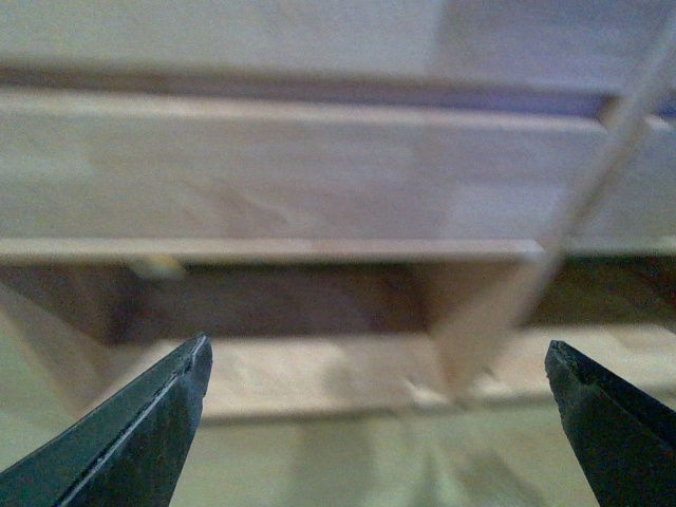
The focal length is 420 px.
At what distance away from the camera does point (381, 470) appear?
0.63 meters

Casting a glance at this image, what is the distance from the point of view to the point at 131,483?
71mm

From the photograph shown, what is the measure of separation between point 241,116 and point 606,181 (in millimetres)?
328

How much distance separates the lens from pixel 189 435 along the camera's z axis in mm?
91

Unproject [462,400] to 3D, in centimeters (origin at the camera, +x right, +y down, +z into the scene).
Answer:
(20.8, 23.6, 70.3)

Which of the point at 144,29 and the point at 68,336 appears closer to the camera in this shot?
the point at 144,29

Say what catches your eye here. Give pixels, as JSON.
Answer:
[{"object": "peg leg", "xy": [476, 317]}]

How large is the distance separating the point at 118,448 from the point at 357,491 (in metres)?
0.63

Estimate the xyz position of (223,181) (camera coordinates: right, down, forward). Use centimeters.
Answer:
(-9.3, -6.4, 34.3)

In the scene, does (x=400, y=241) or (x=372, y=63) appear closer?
(x=372, y=63)

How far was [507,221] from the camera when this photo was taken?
0.41 meters

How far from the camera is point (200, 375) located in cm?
9.5

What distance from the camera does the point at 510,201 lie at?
388 millimetres

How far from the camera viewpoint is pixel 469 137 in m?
0.34

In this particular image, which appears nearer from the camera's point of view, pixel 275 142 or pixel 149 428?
pixel 149 428

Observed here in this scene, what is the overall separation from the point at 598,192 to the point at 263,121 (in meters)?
0.31

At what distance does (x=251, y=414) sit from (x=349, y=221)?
41.2 centimetres

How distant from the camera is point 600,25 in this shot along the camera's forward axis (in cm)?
28.3
